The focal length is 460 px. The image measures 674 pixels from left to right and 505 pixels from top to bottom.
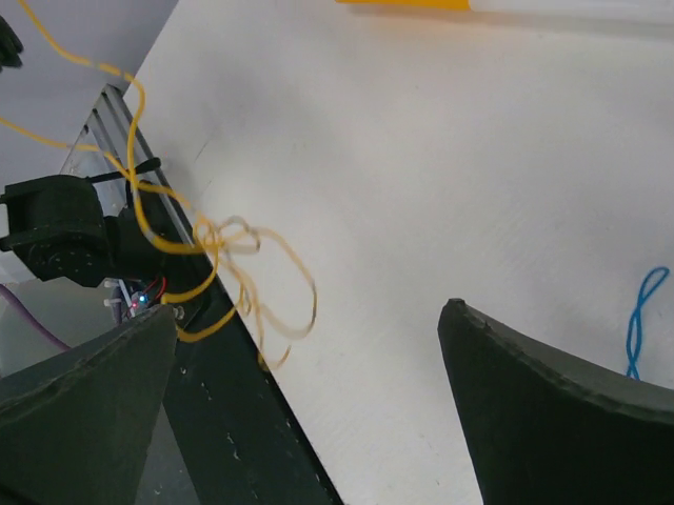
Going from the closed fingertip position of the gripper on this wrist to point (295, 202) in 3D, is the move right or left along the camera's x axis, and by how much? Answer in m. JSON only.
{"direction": "left", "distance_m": 0.027}

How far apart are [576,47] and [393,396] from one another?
246 millimetres

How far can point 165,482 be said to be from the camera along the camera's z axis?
429mm

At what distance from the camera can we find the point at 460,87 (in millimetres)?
318

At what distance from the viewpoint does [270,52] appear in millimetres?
441

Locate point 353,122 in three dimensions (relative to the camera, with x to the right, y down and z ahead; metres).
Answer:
(0.012, -0.105, 0.368)

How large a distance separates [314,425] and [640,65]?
0.31 meters

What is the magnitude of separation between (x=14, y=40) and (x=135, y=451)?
14.5 cm

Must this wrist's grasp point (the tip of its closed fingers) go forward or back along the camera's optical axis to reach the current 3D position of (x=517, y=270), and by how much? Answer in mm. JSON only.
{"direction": "forward", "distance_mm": 130}

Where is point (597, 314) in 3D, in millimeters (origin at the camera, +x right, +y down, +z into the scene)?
(140, 33, 251)

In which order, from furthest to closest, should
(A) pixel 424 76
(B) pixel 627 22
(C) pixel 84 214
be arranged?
(C) pixel 84 214, (A) pixel 424 76, (B) pixel 627 22

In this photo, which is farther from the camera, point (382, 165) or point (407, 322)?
point (382, 165)

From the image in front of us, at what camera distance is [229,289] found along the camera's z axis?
0.42 m

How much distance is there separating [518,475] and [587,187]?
0.21 meters

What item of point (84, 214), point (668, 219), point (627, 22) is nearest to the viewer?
point (668, 219)

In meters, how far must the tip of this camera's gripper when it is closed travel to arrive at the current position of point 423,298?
0.17

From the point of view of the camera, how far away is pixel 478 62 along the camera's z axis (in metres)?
0.31

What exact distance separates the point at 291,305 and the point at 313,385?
67mm

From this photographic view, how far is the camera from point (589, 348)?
0.824 feet

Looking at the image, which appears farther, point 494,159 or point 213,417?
point 213,417

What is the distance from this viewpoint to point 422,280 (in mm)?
312

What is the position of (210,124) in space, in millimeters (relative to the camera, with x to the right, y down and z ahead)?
(-136, -137, 480)

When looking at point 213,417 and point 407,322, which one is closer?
point 407,322

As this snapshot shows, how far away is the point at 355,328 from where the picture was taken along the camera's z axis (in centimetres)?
33.6

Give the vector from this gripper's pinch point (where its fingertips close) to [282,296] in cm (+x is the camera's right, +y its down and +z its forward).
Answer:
(-3.6, 1.8, 23.2)

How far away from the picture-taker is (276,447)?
1.192 ft

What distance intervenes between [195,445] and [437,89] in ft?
1.21
